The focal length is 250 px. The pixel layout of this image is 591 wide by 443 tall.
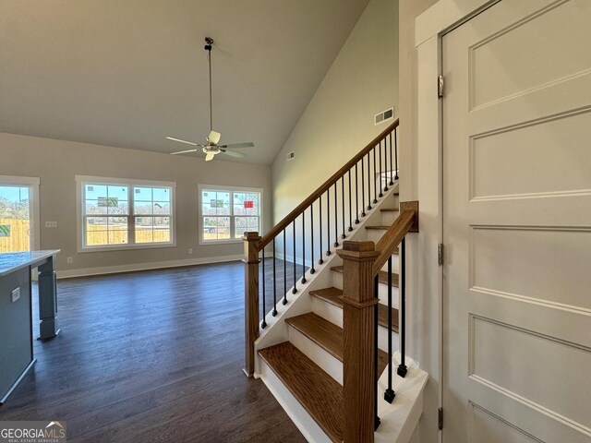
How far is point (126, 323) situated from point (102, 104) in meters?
4.12

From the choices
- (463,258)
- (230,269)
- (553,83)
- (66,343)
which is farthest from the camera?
(230,269)

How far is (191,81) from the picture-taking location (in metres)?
4.54

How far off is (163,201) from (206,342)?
4.83 meters

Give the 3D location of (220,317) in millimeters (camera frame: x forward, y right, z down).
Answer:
(3041, -925, 1186)

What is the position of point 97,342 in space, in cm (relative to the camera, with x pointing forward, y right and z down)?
(246, -196, 120)

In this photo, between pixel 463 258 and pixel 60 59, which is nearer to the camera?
pixel 463 258

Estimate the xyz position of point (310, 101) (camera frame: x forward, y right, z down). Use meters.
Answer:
(5.76, 0.35, -2.81)

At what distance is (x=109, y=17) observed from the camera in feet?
11.3

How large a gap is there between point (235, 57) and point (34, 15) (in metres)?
2.60

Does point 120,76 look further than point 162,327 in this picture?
Yes

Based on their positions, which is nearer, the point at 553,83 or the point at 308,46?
the point at 553,83

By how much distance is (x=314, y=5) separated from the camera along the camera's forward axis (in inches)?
158

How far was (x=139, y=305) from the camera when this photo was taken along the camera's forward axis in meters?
3.46

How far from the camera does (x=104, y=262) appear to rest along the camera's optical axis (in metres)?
5.55

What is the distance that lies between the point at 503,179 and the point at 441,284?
538mm

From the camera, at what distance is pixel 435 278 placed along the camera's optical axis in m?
1.22

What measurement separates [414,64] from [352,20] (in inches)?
168

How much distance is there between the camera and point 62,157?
16.9 ft

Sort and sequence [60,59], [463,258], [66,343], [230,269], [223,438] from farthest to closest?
1. [230,269]
2. [60,59]
3. [66,343]
4. [223,438]
5. [463,258]

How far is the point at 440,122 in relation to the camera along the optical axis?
1207 mm

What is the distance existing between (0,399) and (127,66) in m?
4.50

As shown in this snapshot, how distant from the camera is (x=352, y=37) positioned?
4656 mm
